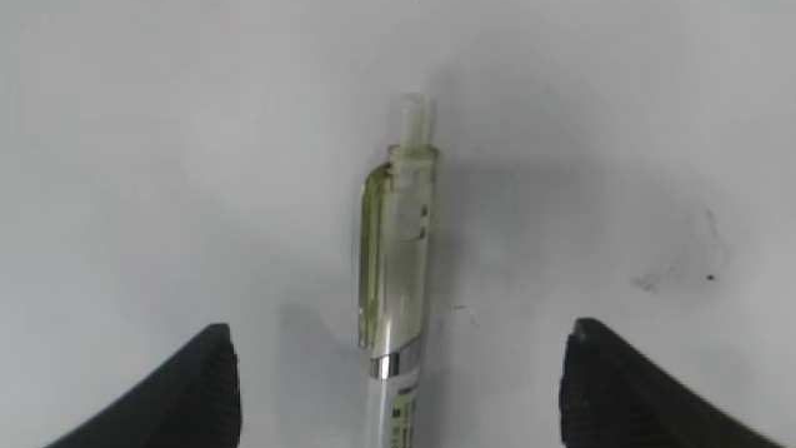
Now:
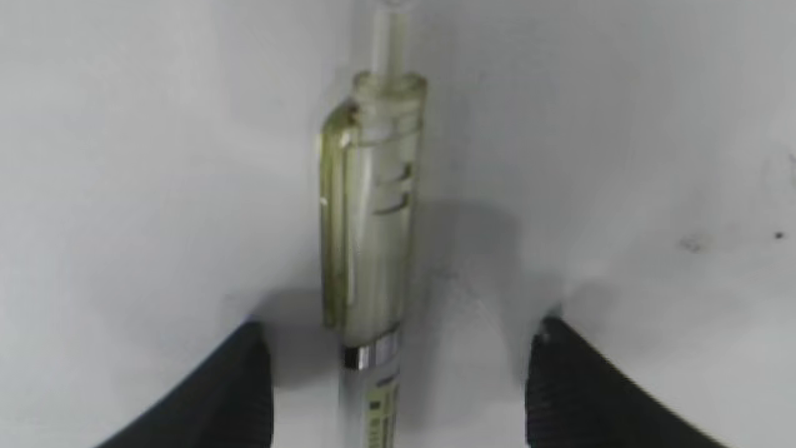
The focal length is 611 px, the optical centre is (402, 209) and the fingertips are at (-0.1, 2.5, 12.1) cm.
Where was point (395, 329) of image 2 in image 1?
[414, 341]
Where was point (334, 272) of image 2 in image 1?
[369, 297]
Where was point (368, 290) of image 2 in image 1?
[393, 305]
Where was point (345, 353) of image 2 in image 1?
[373, 365]
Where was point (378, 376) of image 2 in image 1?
[399, 384]
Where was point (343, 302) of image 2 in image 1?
[374, 323]
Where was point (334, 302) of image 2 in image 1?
[367, 326]
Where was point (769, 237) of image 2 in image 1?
[702, 277]
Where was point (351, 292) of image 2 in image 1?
[381, 309]
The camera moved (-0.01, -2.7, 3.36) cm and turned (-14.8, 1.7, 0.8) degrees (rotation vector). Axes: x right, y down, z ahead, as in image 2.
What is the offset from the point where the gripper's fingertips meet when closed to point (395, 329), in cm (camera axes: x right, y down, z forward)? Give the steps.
In image 1: (414, 341)
Lens distortion: small
With the camera's turn undone = (414, 341) rotated by (14.8, -1.7, -0.8) degrees = (396, 181)
Shift in y = 181 − 329 = -148 px
Pixels from centre = 181 − 209 = -28 px
Depth = (focal length × move down − pixels from centre × move ahead) / shift = (611 × (-2.7) − (-28) × 3.36) / (-148) = (-1649.7 − (-94.08)) / (-148) = -1555.62 / (-148) = 10.5 cm
Right of the camera = (x − centre x) × depth / focal length = (395 − 402) × 10.5 / 611 = -0.1 cm
Down from the camera = (y − centre y) × depth / focal length = (329 − 209) × 10.5 / 611 = 2.1 cm
Offset = (right, down, depth) − fingertips = (-0.1, 2.1, 10.5) − (-0.1, 2.5, 12.1) = (0.0, -0.4, -1.6) cm
Between the fingers? maybe
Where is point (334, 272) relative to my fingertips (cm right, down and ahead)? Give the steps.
In image 1: (369, 297)
Lens distortion: small
With the camera's turn undone = (369, 297) rotated by (14.8, -1.7, -0.8) degrees = (351, 139)
Shift in y = 139 − 272 = -133 px
Pixels from centre = 139 − 209 = -70 px
Depth = (focal length × move down − pixels from centre × move ahead) / shift = (611 × (-2.7) − (-70) × 3.36) / (-133) = (-1649.7 − (-235.2)) / (-133) = -1414.5 / (-133) = 10.6 cm
Right of the camera = (x − centre x) × depth / focal length = (334 − 402) × 10.6 / 611 = -1.2 cm
Down from the camera = (y − centre y) × depth / focal length = (272 − 209) × 10.6 / 611 = 1.1 cm
Offset = (right, down, depth) − fingertips = (-1.2, 1.1, 10.6) − (-0.1, 2.5, 12.1) = (-1.1, -1.4, -1.5) cm
Between the fingers? no
